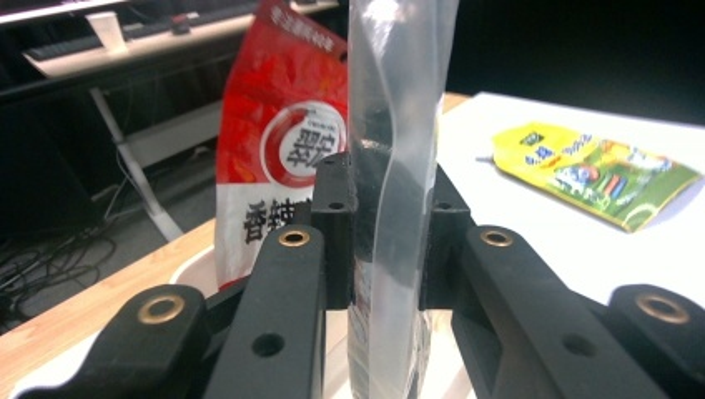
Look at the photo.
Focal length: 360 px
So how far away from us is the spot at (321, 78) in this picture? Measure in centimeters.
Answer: The camera is 23.3cm from the spot at (321, 78).
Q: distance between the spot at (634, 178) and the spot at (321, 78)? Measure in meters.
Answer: About 0.338m.
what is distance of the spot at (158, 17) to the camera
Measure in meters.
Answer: The depth is 1.392m.
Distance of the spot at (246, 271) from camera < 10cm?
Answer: no
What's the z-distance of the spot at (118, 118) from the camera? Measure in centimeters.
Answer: Approximately 153.3cm.
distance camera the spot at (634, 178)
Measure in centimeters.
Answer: Somewhere near 36.4cm.
